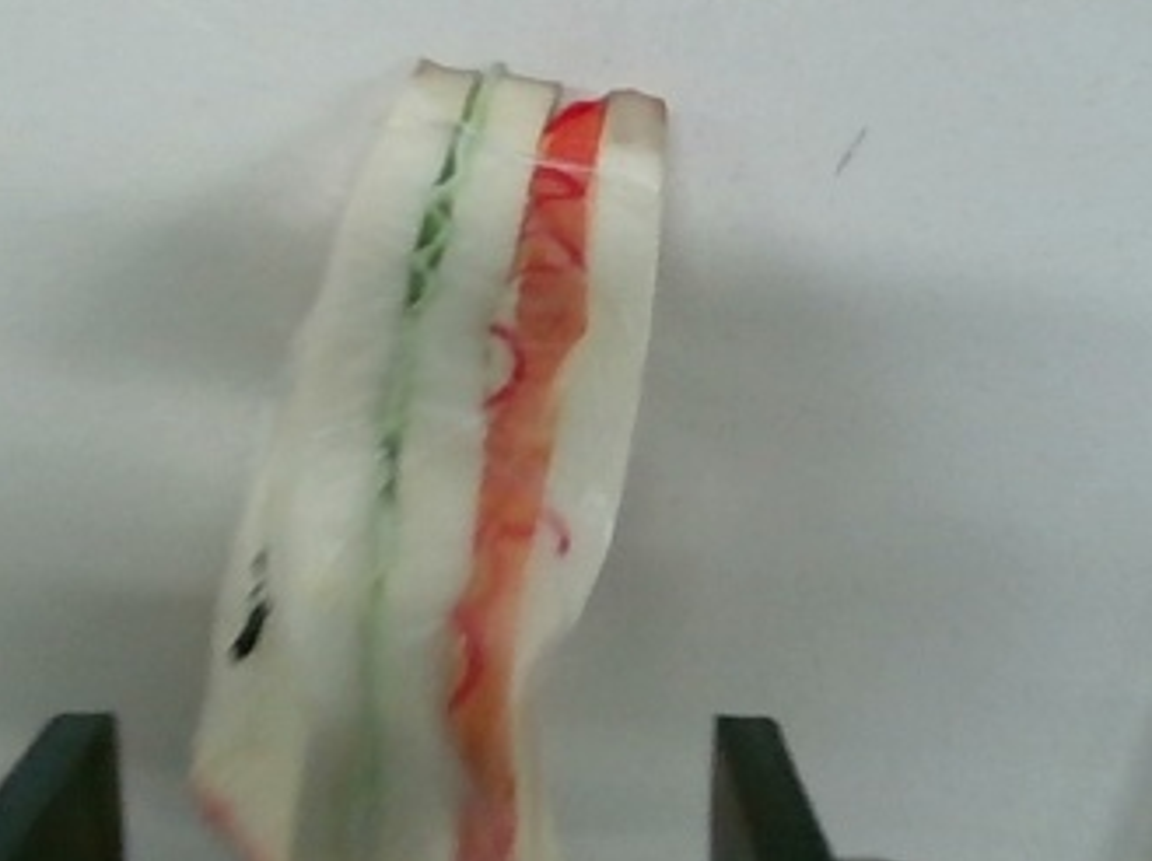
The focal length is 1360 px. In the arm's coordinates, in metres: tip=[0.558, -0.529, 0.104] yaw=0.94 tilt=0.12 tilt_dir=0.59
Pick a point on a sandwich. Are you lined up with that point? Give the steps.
Sandwich: pixel (428, 561)
Going straight down, the gripper lands at: (416, 683)
Offset right in the picture ≈ 0.002 m
Offset up in the picture ≈ 0.016 m
Picture right, in the arm's axes = (cos(yaw), sin(yaw)) = (cos(0.94), sin(0.94)) = (0.590, 0.808)
Picture up, in the arm's axes = (-sin(yaw), cos(yaw)) = (-0.808, 0.590)
Move = offset right * picture right + offset up * picture up = 0.002 * (0.590, 0.808) + 0.016 * (-0.808, 0.590) = (-0.012, 0.011) m
Target = tip + move = (0.558, -0.529) + (-0.012, 0.011) = (0.546, -0.518) m
Distance to move = sqrt((-0.012)^2 + 0.011^2) = 0.016 m
Lined up (within 0.02 m)? 0.016 < 0.02, so yes
